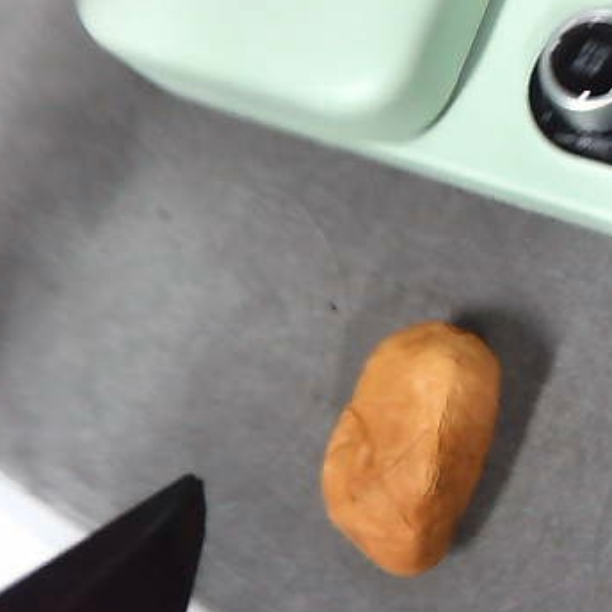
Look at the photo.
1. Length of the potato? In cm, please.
8.7 cm
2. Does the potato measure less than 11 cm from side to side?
yes
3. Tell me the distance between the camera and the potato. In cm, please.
27.5 cm
